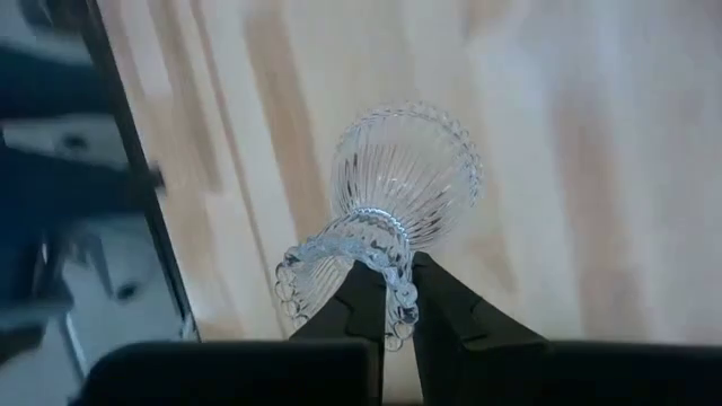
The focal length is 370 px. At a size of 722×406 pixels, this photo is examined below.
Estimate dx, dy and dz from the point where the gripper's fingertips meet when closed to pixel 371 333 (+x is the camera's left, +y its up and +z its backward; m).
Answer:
(0.009, -0.003, 0.048)

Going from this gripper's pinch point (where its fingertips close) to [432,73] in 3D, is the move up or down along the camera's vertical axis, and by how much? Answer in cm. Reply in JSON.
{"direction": "up", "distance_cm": 11.8}

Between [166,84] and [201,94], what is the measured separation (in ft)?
0.13

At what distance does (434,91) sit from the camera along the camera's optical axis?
0.919 feet

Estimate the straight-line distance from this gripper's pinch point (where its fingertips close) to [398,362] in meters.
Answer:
0.24

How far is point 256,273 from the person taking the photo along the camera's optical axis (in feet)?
1.14

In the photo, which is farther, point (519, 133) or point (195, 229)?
point (195, 229)

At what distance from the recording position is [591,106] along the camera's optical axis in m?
0.25

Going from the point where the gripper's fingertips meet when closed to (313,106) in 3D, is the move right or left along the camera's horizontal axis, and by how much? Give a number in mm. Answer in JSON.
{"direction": "left", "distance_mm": 51}

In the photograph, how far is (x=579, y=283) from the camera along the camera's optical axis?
0.894ft

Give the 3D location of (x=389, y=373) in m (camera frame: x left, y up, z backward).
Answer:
(-0.026, -0.149, -0.322)

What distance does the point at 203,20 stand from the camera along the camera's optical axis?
1.058 ft

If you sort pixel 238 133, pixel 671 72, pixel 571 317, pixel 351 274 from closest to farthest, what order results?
pixel 351 274, pixel 671 72, pixel 571 317, pixel 238 133

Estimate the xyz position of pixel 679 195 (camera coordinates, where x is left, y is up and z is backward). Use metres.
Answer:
(-0.218, 0.006, -0.247)

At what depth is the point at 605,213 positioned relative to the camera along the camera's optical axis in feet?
0.86

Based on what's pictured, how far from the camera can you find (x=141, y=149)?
36.2 centimetres

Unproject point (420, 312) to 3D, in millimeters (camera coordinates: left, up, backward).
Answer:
(-13, -24, -82)

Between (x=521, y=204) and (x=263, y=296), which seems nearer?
(x=521, y=204)

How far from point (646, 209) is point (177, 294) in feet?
1.38

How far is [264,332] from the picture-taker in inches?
13.86

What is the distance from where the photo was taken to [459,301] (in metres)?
0.07

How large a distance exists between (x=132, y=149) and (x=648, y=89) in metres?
0.44

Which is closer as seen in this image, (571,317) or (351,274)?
(351,274)

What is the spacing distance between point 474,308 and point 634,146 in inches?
9.97

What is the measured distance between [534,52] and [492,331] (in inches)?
10.08

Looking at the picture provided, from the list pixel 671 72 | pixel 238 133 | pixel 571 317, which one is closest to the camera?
pixel 671 72

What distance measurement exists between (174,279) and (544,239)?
0.35m
